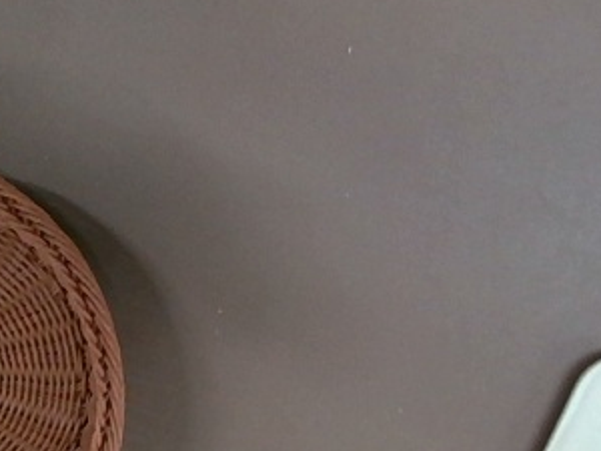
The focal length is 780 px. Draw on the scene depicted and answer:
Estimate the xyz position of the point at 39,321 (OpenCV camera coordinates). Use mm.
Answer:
(-169, 62, 494)

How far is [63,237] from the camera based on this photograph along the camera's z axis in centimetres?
44.5

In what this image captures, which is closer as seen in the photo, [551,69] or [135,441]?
[551,69]

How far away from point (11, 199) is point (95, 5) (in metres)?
0.14

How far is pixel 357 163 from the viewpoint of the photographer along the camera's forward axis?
0.49 m

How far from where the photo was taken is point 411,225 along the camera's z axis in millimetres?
488

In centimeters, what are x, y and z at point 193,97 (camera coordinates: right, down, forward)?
(-6.9, -8.2, 49.2)

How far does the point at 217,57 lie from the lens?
490 mm

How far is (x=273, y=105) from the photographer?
0.49 metres

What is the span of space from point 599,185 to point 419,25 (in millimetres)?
146

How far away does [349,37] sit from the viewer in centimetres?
48.2

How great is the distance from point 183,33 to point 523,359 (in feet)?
0.97

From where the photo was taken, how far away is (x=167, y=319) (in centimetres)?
50.4

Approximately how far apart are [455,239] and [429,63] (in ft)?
0.36

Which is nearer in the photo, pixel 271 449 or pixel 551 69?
pixel 551 69

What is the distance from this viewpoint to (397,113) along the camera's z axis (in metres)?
0.48

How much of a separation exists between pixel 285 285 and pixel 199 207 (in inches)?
2.93

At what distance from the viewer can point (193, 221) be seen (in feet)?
1.63

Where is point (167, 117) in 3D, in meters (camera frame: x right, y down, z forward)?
(-0.086, -0.069, 0.494)

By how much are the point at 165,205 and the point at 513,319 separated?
230mm
